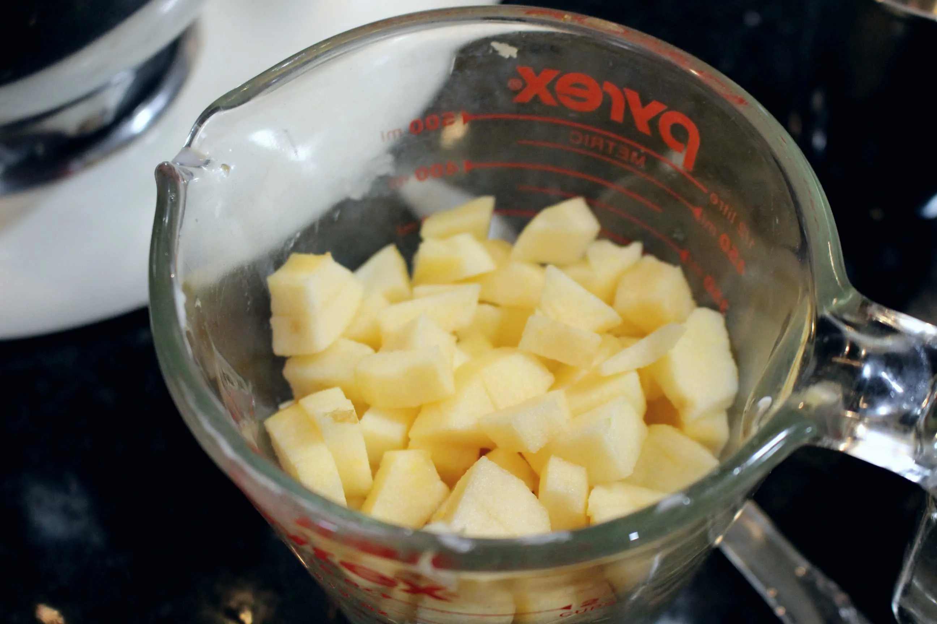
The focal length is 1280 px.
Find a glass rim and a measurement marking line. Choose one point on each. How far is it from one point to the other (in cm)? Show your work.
Glass rim: pixel (441, 545), depth ≈ 19.1 cm
Measurement marking line: pixel (582, 126), depth ≈ 27.1 cm
Difference across the image ≈ 7.9 cm
Depth difference = 27.1 - 19.1 = 8.0 cm
Total distance = sqrt(difference across the image^2 + depth difference^2) = sqrt(7.9^2 + 8.0^2) = 11.2 cm
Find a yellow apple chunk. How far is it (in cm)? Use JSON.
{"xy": [493, 504], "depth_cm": 22.5}
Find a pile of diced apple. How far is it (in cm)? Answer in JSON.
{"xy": [497, 377], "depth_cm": 25.2}
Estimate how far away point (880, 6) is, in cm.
28.0
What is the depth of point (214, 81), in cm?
32.5
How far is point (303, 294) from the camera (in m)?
0.254
